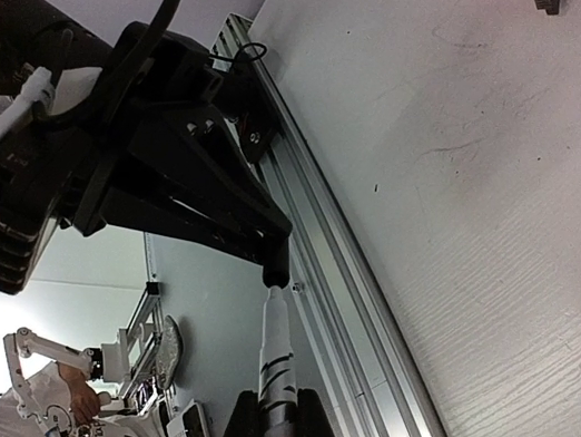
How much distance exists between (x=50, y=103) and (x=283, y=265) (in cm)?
10.8

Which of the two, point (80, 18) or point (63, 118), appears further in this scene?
point (80, 18)

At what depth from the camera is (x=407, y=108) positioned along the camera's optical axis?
0.998 ft

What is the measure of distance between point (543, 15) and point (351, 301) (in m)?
0.27

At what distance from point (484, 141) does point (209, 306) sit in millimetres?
445

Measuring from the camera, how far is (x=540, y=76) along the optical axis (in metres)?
0.21

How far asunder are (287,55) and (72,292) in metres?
1.55

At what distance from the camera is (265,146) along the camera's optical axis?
46.3 cm

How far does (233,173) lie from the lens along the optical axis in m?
0.18

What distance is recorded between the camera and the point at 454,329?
0.807 feet

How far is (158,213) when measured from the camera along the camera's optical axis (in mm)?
155

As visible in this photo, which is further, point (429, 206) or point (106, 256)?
point (106, 256)

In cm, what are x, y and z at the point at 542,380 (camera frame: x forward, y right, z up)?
(18.6, 15.4, -9.9)

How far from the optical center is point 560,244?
19.1 centimetres

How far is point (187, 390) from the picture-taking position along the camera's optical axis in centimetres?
60.1

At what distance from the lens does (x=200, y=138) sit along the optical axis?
169mm

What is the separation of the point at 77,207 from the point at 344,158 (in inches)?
10.41

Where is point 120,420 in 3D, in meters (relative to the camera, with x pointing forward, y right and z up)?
(0.814, -0.426, -0.514)

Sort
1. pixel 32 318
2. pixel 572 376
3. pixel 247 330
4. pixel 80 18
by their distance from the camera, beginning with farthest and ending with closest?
1. pixel 32 318
2. pixel 80 18
3. pixel 247 330
4. pixel 572 376

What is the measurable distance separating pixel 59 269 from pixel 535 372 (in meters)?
1.73

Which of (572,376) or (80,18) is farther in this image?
(80,18)

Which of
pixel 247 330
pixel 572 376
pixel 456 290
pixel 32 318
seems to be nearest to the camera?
pixel 572 376

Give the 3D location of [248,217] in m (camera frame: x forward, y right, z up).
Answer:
(0.162, -0.018, 0.000)
